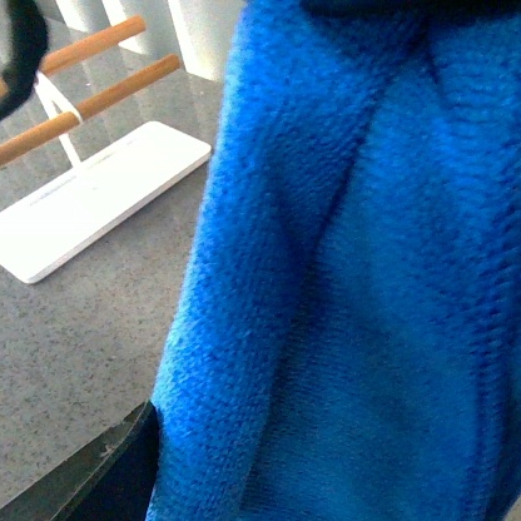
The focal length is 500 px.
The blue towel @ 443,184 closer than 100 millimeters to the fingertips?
Yes
